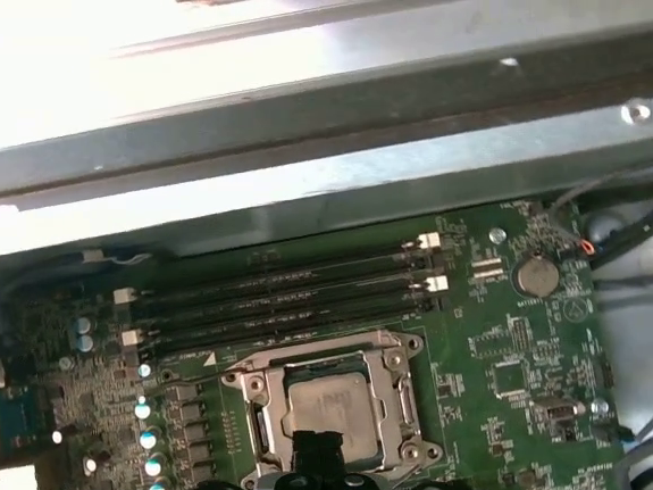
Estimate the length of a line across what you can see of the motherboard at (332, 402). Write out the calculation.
Actual size ≈ 30.0 cm
Edge pixels: (3, 445), (609, 367)
Size in pixels = √((609 - 3)² + (445 - 367)²) = 611 px
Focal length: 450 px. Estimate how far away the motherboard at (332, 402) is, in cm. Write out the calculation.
Distance from the camera = focal length · actual size / size in pixels = 450 · 30.0 / 611 = 22.1 cm
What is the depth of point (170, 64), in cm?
25.5
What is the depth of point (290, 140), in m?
0.079
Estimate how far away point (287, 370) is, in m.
0.223
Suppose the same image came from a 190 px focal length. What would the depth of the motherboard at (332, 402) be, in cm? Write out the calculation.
Distance from the camera = focal length · actual size / size in pixels = 190 · 30.0 / 611 = 9.3 cm
